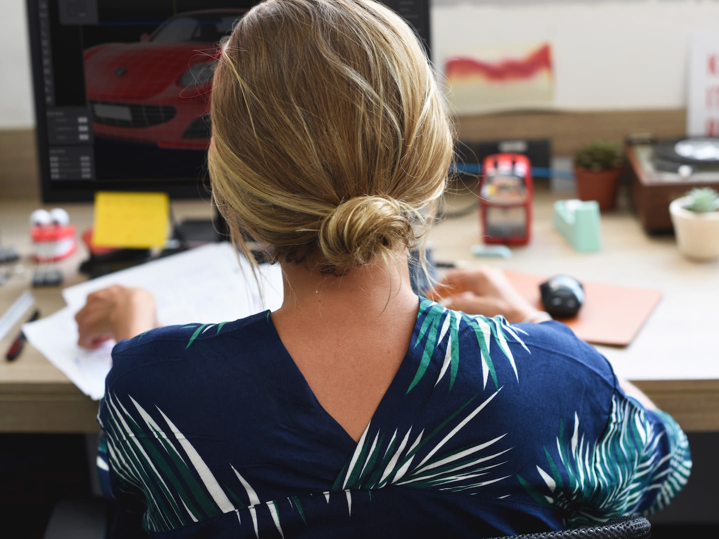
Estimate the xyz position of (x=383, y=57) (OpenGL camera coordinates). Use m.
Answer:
(0.02, 0.19, -0.70)

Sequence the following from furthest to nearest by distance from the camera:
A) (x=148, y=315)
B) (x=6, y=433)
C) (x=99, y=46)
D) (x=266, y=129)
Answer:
(x=6, y=433), (x=99, y=46), (x=148, y=315), (x=266, y=129)

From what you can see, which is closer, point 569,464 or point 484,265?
point 569,464

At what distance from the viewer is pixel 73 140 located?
1.33m

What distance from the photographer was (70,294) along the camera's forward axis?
1.25m

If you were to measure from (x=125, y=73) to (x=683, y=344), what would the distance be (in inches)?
37.1

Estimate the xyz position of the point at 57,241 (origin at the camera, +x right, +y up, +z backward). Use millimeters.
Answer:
(-533, 50, -1408)

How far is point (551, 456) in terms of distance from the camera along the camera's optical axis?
2.47 feet

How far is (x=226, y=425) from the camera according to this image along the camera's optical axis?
0.70 m

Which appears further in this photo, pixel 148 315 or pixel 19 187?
pixel 19 187

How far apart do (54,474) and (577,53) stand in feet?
4.44

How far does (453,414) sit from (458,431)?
0.05 feet

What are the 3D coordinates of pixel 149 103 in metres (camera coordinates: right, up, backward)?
(-0.34, 0.27, -1.31)

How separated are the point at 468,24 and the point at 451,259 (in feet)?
1.88

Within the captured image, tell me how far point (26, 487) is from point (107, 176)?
64cm

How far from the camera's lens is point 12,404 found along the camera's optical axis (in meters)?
1.07

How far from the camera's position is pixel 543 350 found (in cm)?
76

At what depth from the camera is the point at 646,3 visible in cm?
163

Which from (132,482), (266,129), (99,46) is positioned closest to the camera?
(266,129)

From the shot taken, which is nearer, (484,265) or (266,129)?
(266,129)

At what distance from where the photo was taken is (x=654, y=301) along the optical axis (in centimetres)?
119

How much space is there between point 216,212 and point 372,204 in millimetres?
793

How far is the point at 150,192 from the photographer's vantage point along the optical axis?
4.46ft
